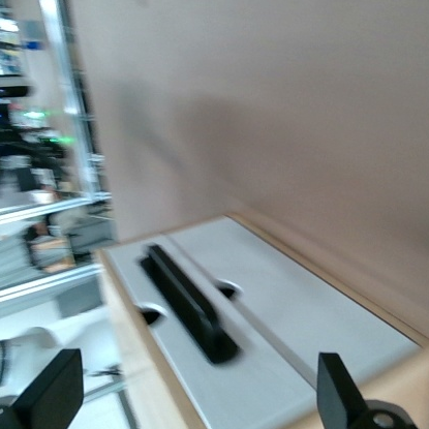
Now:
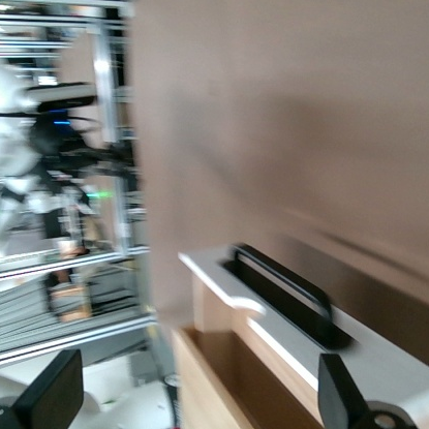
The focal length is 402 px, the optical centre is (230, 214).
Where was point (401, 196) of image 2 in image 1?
[310, 87]
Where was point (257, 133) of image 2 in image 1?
[182, 42]
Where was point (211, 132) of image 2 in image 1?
[144, 50]
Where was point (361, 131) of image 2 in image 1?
[270, 18]
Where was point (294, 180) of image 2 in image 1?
[217, 89]
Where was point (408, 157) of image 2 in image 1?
[314, 39]
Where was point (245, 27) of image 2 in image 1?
out of view
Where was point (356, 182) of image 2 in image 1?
[270, 79]
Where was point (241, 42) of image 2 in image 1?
out of view
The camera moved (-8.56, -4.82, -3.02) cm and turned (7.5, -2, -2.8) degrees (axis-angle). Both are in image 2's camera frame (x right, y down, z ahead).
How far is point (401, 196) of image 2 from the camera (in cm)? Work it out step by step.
Match in image 1: (310, 87)
Lens distortion: small
Corrected for the turn = (310, 87) rotated by (-7.5, 2, 2.8) degrees = (327, 146)
Shift in x = 327 − 401 = -74 px
Pixels from centre = 327 − 230 = 97 px
Depth = (focal length × move right − pixels from centre × move ahead) / shift = (402 × (-8.56) − 97 × (-3.02)) / (-74) = (-3441.12 − (-292.94)) / (-74) = -3148.18 / (-74) = 42.5 cm
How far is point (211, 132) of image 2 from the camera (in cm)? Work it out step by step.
Match in image 1: (144, 50)
Lens distortion: small
Corrected for the turn = (144, 50) rotated by (-7.5, 2, 2.8) degrees = (168, 106)
Shift in x = 168 − 211 = -43 px
Pixels from centre = 168 − 230 = -62 px
Depth = (focal length × move right − pixels from centre × move ahead) / shift = (402 × (-8.56) − (-62) × (-3.02)) / (-43) = (-3441.12 − 187.24) / (-43) = -3628.36 / (-43) = 84.4 cm
